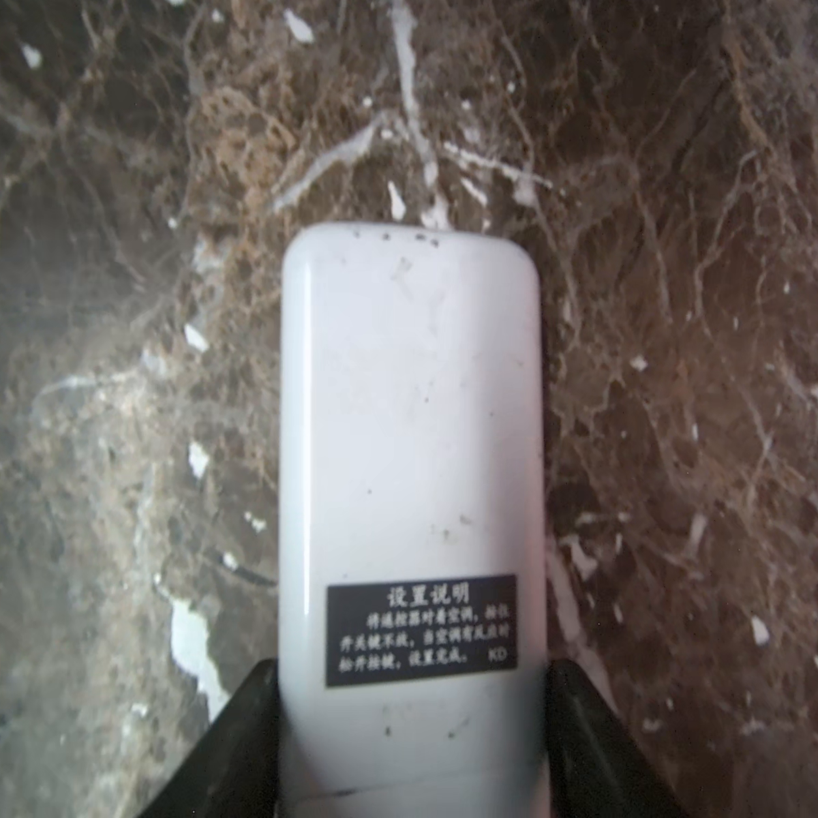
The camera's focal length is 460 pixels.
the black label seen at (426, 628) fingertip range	1.7 centimeters
